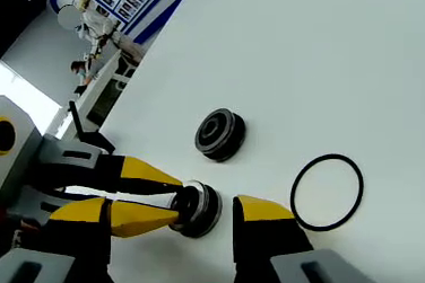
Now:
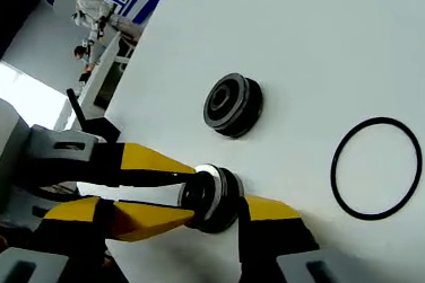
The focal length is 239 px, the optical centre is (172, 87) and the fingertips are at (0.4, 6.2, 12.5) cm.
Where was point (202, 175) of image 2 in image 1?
[189, 189]
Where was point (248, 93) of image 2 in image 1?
[233, 126]
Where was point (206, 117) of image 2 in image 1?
[196, 143]
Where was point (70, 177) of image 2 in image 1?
[76, 181]
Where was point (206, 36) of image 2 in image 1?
[203, 71]
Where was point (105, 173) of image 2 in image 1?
[106, 180]
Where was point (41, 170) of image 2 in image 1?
[50, 173]
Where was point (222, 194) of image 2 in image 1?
[204, 205]
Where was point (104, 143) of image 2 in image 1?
[107, 155]
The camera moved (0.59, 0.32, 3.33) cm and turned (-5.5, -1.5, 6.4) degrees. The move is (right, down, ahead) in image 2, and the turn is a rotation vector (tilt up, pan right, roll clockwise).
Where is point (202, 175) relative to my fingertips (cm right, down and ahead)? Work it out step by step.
Same point in image 1: (189, 189)
Lens distortion: too large to triangulate
Depth ≈ 13.3 cm
Right of the camera ≈ 1.8 cm
Down from the camera ≈ 5.2 cm
Offset = (right, down, depth) − fingertips = (1.8, 5.2, 13.3) − (0.4, 6.2, 12.5) = (1.4, -1.0, 0.8) cm
Between the fingers? maybe
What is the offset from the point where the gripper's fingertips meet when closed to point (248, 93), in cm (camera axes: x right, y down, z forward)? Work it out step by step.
Same point in image 1: (233, 126)
Lens distortion: small
With the camera's turn undone = (233, 126) rotated by (5.5, 1.5, -6.4) degrees = (242, 96)
Shift in x = 242 − 248 = -6 px, too small to triangulate
Depth ≈ 14.4 cm
Right of the camera = (x − centre x) × depth / focal length = (248 − 172) × 14.4 / 239 = 4.6 cm
Down from the camera = (y − centre y) × depth / focal length = (93 − 87) × 14.4 / 239 = 0.4 cm
Offset = (right, down, depth) − fingertips = (4.6, 0.4, 14.4) − (0.4, 6.2, 12.5) = (4.2, -5.8, 1.9) cm
Between the fingers? no
